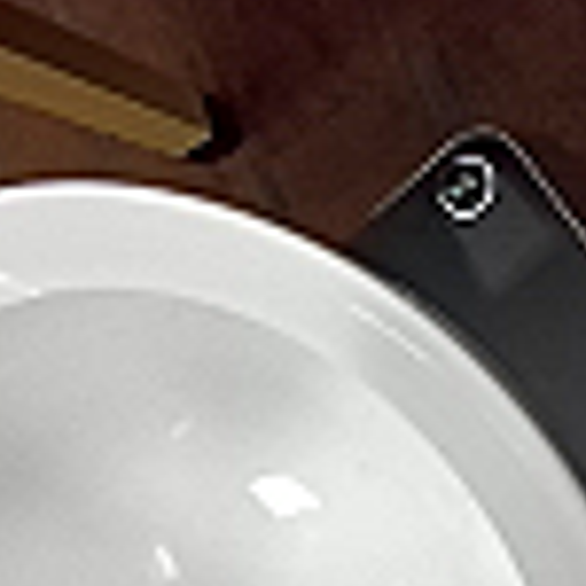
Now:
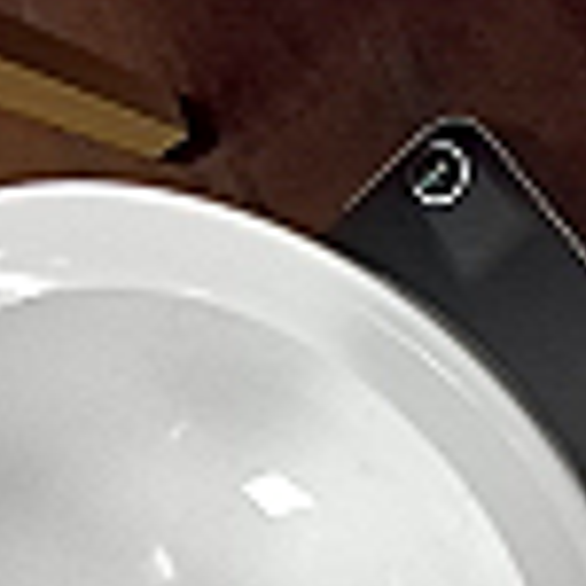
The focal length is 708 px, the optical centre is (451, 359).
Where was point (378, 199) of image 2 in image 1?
[405, 209]
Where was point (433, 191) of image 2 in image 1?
[461, 206]
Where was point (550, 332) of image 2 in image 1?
[575, 349]
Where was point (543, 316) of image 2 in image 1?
[567, 333]
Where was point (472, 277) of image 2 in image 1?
[497, 291]
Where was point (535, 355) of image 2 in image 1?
[558, 372]
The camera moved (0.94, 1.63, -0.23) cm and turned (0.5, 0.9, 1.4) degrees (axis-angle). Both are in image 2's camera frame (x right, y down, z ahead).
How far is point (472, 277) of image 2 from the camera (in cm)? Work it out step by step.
Match in image 1: (497, 291)
Lens distortion: small
Without the rotation = (497, 291) rotated by (-0.5, -0.9, -1.4) degrees = (484, 296)
Disparity in y = 296 - 277 = 19 px
Pixels from centre = 296 - 359 = -63 px
Depth = (focal length * move down - pixels from centre * move ahead) / disparity = (708 * 1.63 - (-63) * (-0.23)) / 19 = (1154.04 - 14.49) / 19 = 1139.55 / 19 = 60.0 cm
